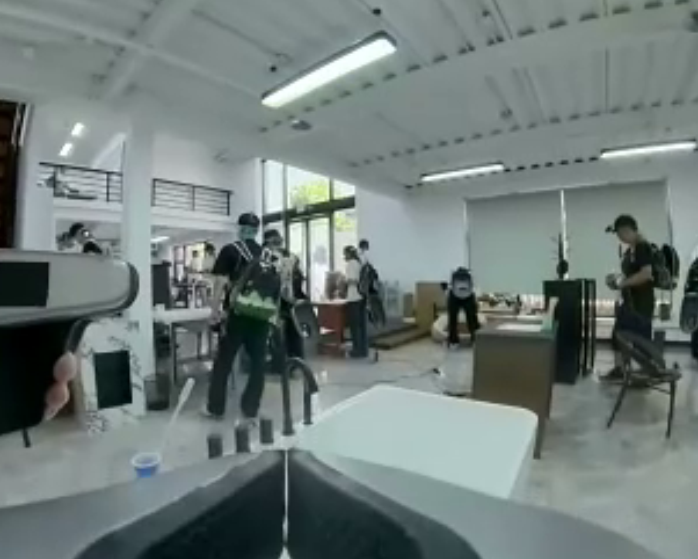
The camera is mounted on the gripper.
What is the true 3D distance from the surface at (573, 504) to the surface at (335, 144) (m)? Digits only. 4.29
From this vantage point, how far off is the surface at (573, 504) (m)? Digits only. 1.38
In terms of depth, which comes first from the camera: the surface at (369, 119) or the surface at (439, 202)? surface at (369, 119)
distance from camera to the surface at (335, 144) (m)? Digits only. 4.39
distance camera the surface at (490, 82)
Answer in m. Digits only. 2.93
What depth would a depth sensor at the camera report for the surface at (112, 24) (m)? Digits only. 1.68
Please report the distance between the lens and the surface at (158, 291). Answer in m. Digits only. 3.05
